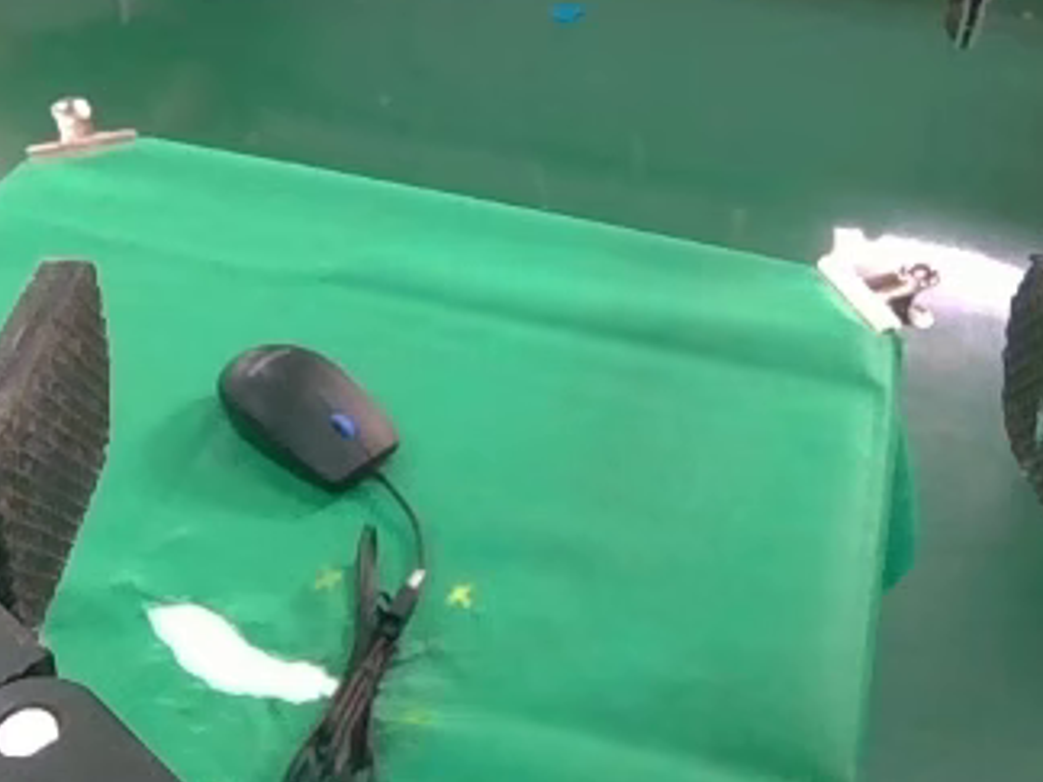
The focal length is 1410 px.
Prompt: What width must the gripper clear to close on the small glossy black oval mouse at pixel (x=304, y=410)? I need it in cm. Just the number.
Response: 5.9

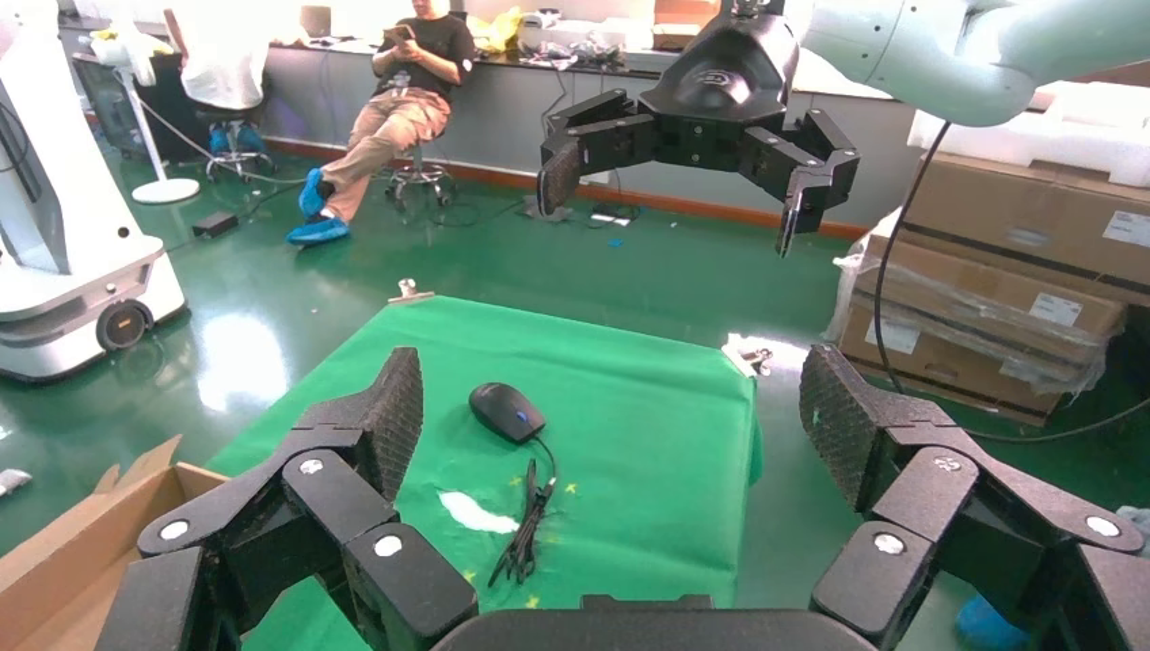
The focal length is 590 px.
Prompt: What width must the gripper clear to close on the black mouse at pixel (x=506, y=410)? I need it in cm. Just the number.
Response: 5.8

